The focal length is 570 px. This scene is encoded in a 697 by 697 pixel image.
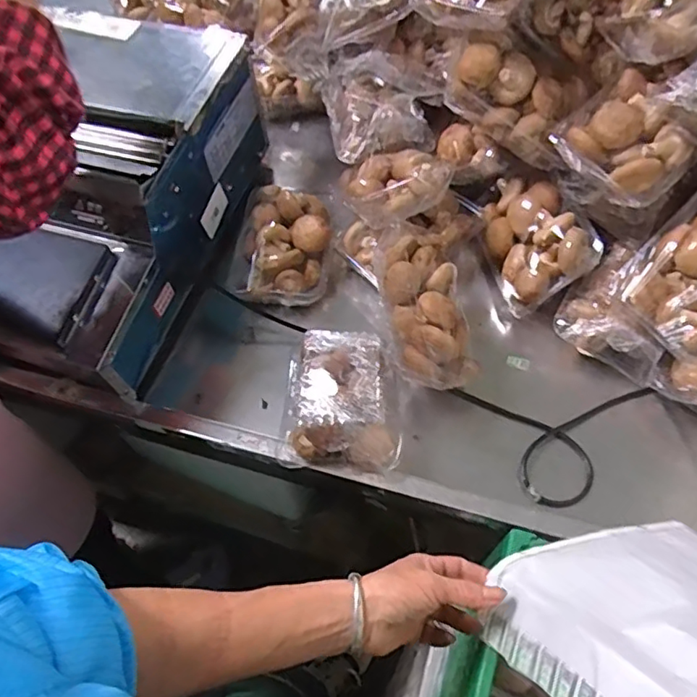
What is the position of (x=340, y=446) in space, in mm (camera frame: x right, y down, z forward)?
(-8, 95, 533)

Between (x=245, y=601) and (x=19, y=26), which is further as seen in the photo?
(x=19, y=26)

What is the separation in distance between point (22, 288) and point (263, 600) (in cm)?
46.3

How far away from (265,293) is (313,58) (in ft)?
1.104

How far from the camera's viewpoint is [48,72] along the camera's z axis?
49.4cm

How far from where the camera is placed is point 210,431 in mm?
589

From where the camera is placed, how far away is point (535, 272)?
2.120ft

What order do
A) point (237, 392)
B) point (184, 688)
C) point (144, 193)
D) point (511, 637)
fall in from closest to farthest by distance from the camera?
point (184, 688) < point (511, 637) < point (144, 193) < point (237, 392)

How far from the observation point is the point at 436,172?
0.642 m

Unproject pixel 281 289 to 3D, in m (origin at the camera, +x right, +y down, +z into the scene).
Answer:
(-0.079, -0.067, 0.676)

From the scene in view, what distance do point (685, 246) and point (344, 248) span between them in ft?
1.175

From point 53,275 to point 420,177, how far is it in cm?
42.2

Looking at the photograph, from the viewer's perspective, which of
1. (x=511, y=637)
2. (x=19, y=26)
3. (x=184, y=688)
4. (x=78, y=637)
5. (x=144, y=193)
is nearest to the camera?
(x=78, y=637)

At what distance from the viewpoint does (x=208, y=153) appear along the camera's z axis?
0.680 metres

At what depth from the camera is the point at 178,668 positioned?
33.8 cm

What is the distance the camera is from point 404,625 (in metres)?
0.410

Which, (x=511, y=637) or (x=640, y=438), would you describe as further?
(x=640, y=438)

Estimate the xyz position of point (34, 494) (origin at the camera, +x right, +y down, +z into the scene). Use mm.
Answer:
(-399, 187, 698)

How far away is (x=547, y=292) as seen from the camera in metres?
0.646

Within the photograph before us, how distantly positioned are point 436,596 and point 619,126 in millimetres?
474

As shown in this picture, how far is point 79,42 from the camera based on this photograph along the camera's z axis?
697mm

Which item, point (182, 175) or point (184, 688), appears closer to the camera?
point (184, 688)

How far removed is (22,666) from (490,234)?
631 mm
